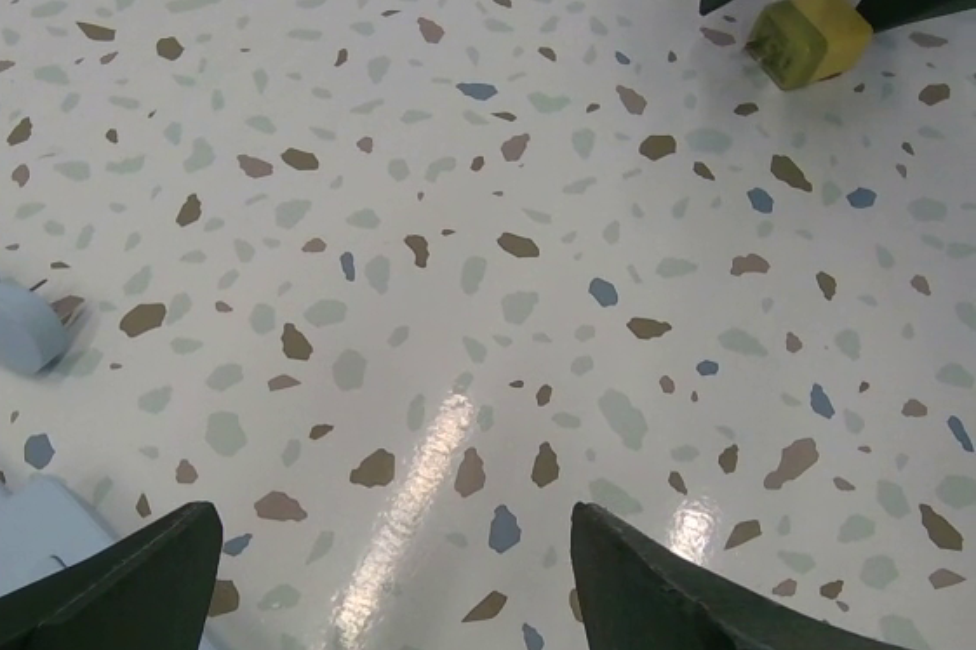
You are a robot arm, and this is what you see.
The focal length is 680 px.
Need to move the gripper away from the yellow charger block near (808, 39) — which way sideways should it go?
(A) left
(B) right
A
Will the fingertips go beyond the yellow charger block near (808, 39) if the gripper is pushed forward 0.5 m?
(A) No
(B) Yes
B
